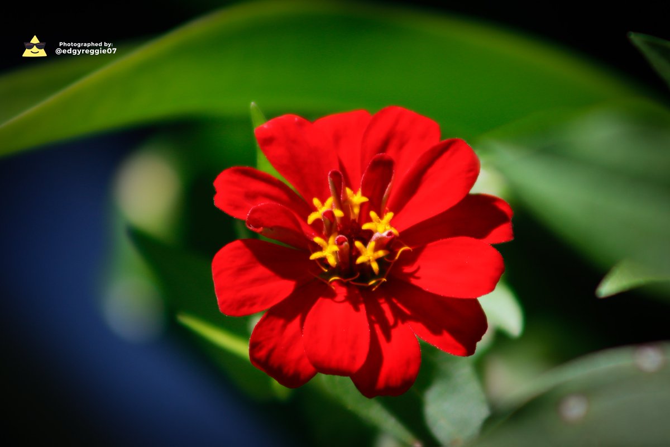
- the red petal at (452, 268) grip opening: 1.0 cm
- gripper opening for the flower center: 1.7 cm
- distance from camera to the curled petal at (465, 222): 15.9 cm
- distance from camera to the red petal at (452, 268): 15.0 cm
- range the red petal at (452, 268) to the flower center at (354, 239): 2.3 cm
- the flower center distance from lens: 16.6 cm
